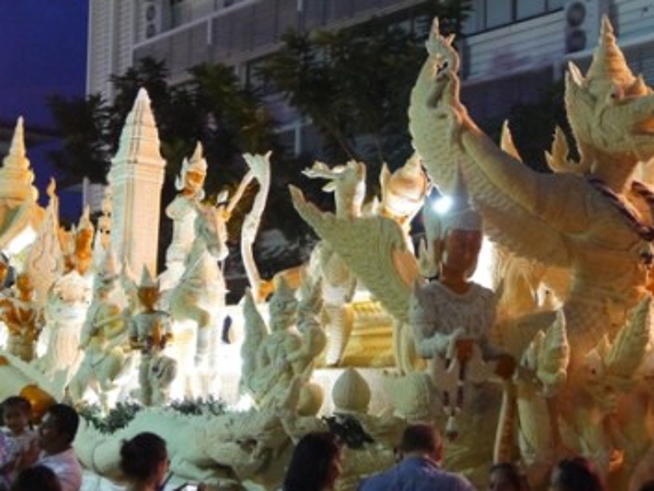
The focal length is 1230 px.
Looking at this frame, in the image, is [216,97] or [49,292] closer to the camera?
[49,292]

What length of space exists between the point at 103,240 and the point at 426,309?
6.33m

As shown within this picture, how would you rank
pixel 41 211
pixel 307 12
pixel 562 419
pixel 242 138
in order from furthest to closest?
1. pixel 307 12
2. pixel 242 138
3. pixel 41 211
4. pixel 562 419

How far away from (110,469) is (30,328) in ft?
12.2

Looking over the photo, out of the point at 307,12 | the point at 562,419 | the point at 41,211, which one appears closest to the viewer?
the point at 562,419

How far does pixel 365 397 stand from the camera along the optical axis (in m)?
8.42

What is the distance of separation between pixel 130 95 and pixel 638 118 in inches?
598

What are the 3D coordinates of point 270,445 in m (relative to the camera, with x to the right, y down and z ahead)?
(-0.39, 1.39, 8.53)

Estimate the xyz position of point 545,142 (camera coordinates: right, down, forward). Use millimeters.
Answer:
(3148, -1487, 17860)

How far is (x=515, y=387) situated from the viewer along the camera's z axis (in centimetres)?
731

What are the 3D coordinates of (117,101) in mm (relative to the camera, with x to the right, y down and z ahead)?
(-3748, -2581, 22014)

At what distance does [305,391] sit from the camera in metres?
8.44

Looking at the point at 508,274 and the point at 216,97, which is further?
the point at 216,97

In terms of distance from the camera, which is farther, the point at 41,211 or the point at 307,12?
the point at 307,12

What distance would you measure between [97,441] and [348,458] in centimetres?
313

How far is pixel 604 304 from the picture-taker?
8035 millimetres

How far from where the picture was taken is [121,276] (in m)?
11.3

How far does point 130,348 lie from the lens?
35.9ft

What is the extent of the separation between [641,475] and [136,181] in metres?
7.89

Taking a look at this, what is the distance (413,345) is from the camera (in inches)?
300

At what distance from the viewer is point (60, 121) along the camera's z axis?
72.3 ft

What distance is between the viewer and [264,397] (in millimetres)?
8528

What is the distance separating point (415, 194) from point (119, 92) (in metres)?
12.9
